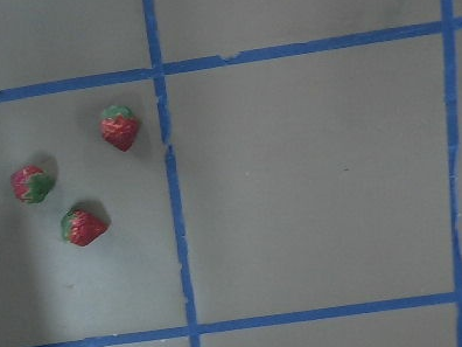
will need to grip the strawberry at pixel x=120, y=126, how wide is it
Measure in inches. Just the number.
1.3

